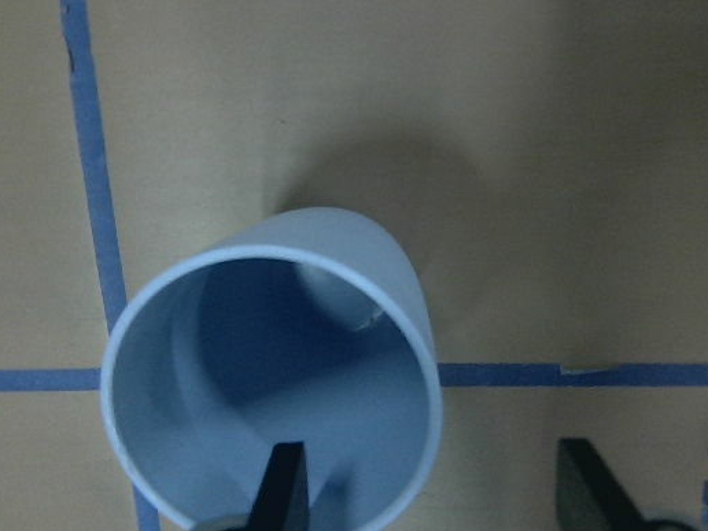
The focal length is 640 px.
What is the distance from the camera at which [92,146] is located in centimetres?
24.3

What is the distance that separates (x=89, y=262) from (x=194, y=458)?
11.5 cm

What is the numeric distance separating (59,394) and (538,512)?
20.6 centimetres

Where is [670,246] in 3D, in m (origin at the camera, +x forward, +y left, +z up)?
(0.229, -0.116, 0.007)

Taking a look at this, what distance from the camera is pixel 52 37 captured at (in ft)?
0.764

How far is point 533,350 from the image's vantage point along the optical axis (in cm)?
24.6

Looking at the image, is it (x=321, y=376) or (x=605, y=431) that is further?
(x=605, y=431)

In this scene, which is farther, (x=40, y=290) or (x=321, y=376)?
(x=40, y=290)

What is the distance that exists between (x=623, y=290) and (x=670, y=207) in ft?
0.113

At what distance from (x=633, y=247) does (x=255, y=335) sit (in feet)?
0.465

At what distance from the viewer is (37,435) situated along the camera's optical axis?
0.281m

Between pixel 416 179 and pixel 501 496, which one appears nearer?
pixel 416 179

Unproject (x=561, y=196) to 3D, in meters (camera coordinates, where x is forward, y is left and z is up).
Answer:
(0.228, -0.076, 0.025)

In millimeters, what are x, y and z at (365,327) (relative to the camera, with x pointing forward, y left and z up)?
(248, -5, -24)

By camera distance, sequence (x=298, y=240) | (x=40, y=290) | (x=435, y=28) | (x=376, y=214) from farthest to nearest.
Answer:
(x=40, y=290)
(x=376, y=214)
(x=435, y=28)
(x=298, y=240)

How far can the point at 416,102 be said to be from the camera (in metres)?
0.225

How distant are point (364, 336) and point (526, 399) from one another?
69mm

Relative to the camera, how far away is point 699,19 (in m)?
0.207

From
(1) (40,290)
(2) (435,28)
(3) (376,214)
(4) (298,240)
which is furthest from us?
(1) (40,290)

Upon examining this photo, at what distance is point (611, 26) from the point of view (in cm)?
21.1

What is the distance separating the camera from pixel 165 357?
177 millimetres

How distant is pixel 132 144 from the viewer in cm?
24.1

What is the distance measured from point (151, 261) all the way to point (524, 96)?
0.154 meters
